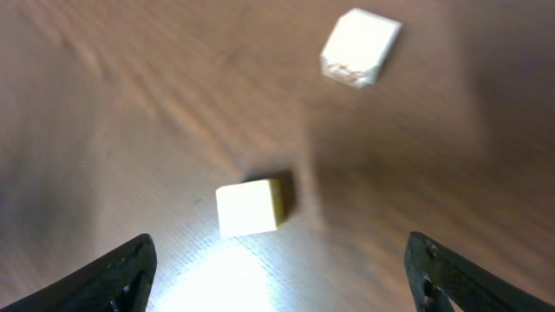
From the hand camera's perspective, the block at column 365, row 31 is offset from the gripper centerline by 2.7 inches up.
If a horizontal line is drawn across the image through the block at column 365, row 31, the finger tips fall below it.
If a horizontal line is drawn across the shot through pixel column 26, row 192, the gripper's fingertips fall below it.
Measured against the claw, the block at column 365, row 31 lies right.
